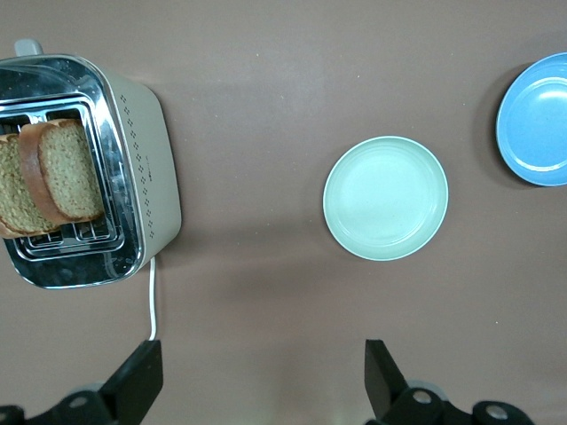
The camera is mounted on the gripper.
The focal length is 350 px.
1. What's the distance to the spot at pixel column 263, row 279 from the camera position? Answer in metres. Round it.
approximately 0.58 m
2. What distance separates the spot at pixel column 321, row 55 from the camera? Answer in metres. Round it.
approximately 0.52 m
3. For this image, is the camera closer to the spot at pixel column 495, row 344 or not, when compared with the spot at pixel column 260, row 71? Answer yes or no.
no
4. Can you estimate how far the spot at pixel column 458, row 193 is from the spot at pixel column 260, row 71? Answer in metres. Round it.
approximately 0.37 m
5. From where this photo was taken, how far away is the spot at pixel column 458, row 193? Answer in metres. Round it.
approximately 0.56 m
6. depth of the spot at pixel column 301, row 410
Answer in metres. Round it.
approximately 0.64 m
